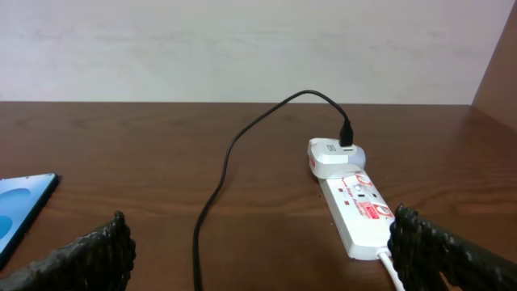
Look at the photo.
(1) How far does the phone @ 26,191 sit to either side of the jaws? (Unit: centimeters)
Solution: 29.5 cm left, roughly.
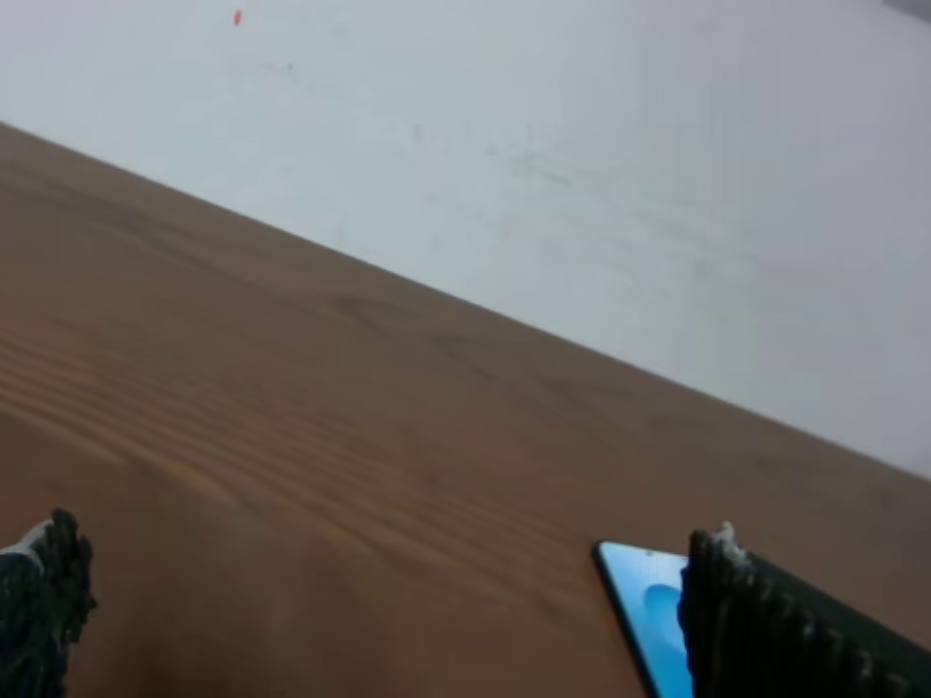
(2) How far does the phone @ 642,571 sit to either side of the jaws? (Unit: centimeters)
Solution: 14.8 cm right, roughly.
